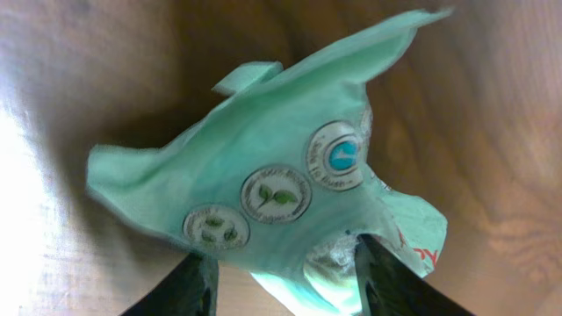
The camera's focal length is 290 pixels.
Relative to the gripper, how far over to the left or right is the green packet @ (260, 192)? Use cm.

left: 0.4 centimetres

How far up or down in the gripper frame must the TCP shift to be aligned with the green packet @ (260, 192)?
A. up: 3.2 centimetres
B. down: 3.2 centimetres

A. up: 3.2 centimetres

